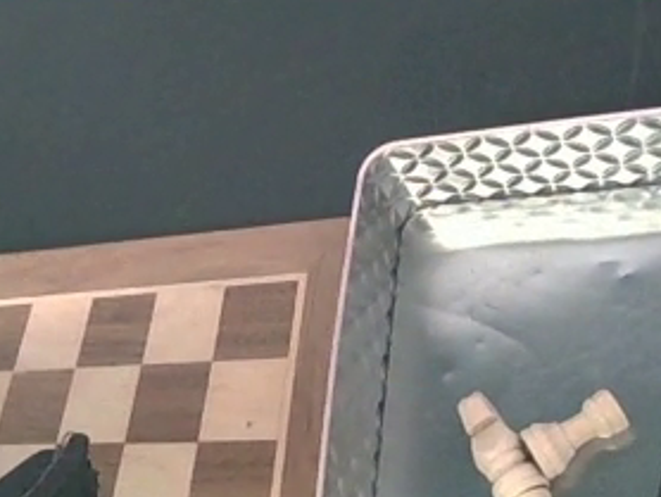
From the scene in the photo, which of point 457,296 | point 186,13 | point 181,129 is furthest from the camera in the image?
point 186,13

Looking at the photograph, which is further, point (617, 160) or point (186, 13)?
point (186, 13)

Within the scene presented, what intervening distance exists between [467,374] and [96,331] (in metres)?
0.146

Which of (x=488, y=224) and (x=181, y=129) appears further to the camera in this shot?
(x=181, y=129)

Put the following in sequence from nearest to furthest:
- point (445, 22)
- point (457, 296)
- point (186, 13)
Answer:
1. point (457, 296)
2. point (445, 22)
3. point (186, 13)

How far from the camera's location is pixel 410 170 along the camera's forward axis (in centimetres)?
33.5

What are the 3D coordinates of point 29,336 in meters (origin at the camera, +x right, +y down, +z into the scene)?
(-0.121, 0.035, 0.383)

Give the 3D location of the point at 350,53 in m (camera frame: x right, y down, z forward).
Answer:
(0.009, -0.089, 0.419)

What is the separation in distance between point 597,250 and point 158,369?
165 millimetres

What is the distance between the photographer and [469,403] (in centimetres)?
30.3

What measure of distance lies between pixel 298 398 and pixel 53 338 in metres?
0.115

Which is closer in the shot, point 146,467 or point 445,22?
point 146,467

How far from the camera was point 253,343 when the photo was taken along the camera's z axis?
0.338 meters

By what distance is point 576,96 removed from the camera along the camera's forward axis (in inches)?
14.22

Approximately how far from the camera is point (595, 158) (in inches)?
12.47

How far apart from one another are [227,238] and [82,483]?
274mm

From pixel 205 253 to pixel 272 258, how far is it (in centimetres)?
3.0

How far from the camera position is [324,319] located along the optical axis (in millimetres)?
330

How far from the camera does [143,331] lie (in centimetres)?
36.0

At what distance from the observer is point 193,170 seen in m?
0.423

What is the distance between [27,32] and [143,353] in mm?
256

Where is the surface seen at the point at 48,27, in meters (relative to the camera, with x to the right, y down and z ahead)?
(-0.159, -0.125, 0.520)

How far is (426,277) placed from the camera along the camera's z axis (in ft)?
1.137
